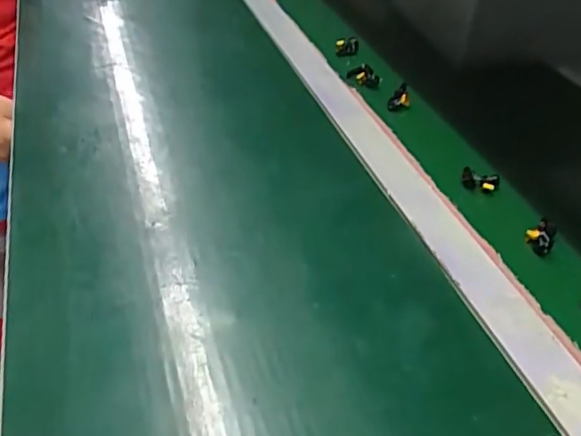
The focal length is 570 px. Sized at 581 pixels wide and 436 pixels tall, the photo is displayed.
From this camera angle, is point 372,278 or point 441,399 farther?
point 372,278

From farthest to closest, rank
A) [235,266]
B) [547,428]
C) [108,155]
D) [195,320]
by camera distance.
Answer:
[108,155], [235,266], [195,320], [547,428]

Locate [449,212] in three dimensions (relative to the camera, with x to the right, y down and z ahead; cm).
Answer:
(13.2, -0.5, 47.0)

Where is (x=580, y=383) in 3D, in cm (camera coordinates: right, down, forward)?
(17.9, 10.2, 34.9)

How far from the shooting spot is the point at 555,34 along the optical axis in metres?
0.71

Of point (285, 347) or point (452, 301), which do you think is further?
point (452, 301)

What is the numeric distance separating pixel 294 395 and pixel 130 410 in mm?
94

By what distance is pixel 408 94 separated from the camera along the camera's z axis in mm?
633

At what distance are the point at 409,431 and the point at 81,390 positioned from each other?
190mm

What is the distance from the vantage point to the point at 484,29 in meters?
0.69

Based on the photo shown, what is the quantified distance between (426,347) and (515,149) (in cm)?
64.6

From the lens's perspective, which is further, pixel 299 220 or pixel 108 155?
pixel 108 155

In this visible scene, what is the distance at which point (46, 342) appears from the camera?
0.35 metres

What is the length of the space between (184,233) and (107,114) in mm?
179

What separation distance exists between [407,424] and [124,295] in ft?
0.65

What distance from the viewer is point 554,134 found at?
0.89m

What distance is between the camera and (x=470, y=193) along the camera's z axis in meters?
0.52

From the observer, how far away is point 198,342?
1.171 ft

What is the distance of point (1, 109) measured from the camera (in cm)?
60.1

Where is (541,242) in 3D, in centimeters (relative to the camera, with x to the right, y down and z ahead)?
(20.1, 2.0, 45.5)

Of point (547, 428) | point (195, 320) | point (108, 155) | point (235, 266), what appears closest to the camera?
point (547, 428)

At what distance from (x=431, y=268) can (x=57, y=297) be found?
261 millimetres

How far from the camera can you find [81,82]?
1.916 ft
